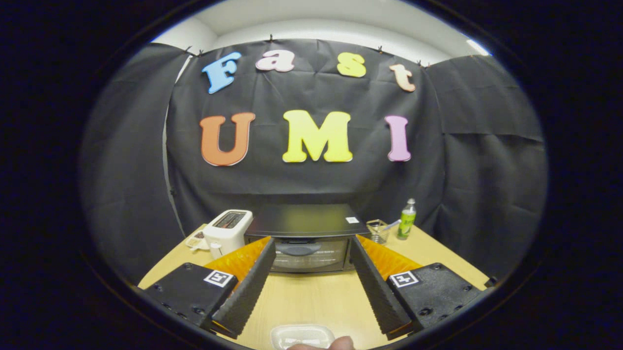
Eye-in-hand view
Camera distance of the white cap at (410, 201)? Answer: roughly 53.6 cm
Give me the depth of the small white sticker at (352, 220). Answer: roughly 44.5 cm
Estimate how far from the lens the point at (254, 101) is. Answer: roughly 71.5 cm
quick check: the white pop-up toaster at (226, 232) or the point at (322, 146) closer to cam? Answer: the white pop-up toaster at (226, 232)
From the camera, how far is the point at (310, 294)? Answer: roughly 30.4 cm
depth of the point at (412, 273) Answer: roughly 5.9 cm
